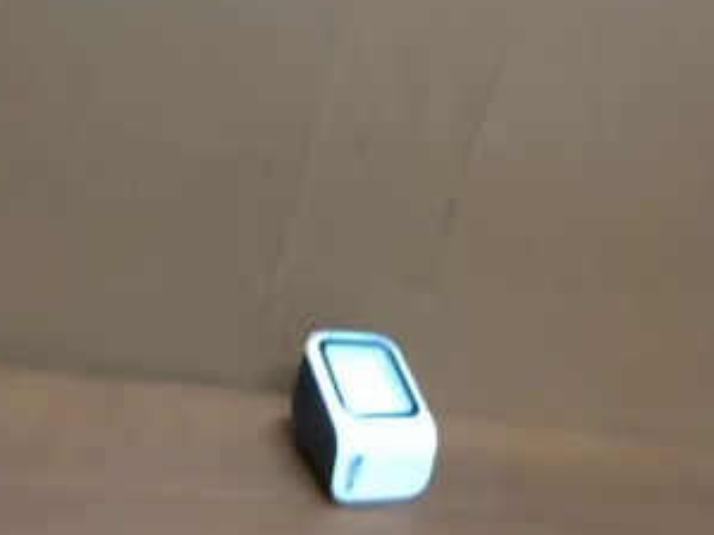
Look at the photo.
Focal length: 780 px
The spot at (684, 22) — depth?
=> 0.701 m
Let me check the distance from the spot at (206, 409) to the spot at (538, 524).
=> 0.296 m
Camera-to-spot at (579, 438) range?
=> 0.807 m
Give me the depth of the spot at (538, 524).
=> 0.634 m
